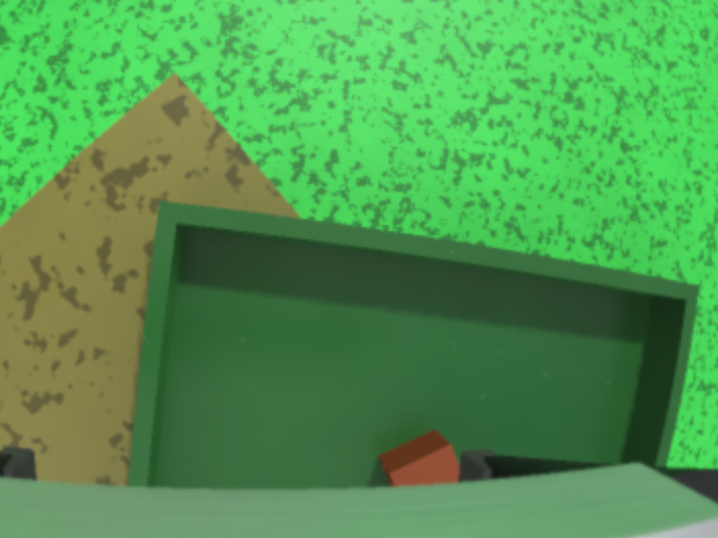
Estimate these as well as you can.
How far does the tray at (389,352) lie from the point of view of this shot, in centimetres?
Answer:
About 25.3 centimetres.
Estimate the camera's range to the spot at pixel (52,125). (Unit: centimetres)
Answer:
About 22.9 centimetres from the camera.
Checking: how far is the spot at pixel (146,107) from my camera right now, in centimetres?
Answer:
It's roughly 23.7 centimetres from the lens.
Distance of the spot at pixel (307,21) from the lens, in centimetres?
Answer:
Somewhere near 24.9 centimetres.
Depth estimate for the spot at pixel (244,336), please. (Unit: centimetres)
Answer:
The spot at pixel (244,336) sits about 24.2 centimetres away.
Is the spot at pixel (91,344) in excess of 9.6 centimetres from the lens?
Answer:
Yes
